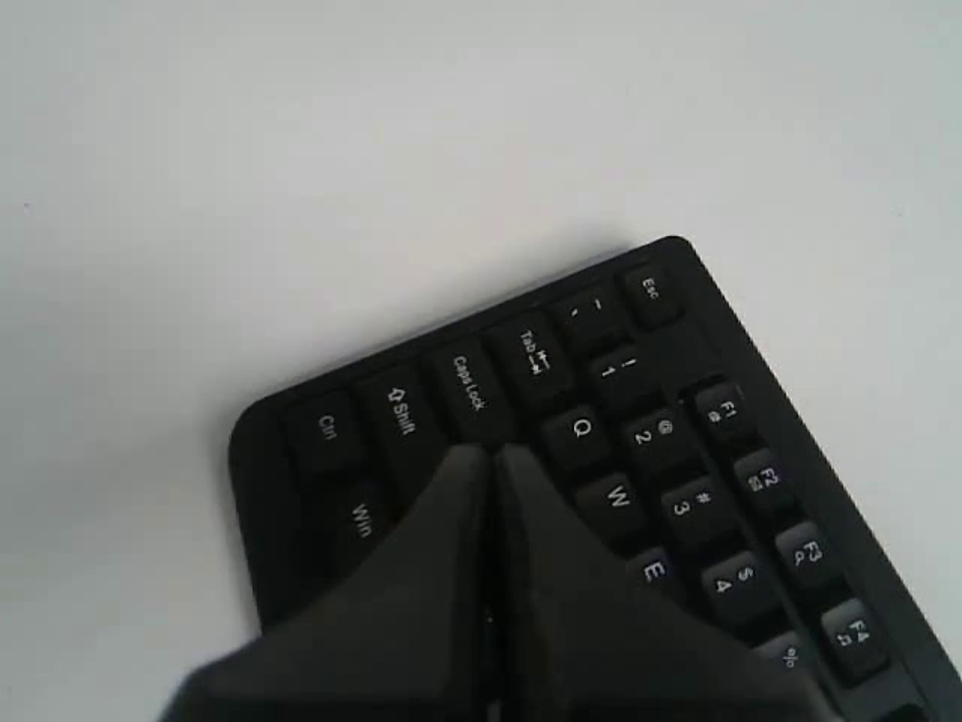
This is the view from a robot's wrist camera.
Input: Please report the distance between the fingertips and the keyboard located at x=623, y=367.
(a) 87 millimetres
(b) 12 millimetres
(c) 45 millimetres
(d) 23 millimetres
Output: a
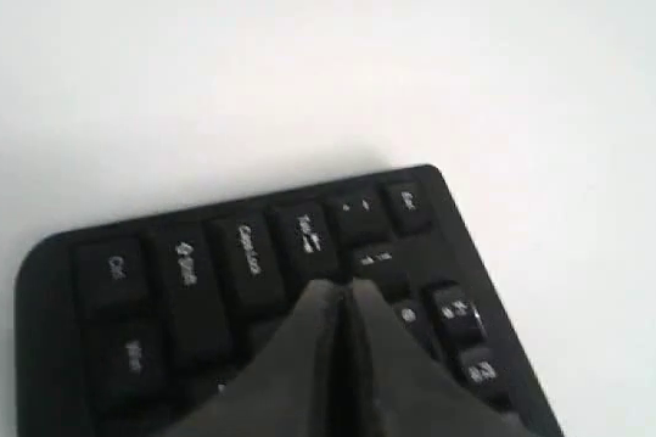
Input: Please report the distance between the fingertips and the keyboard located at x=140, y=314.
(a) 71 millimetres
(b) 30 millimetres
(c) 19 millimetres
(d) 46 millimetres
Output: a
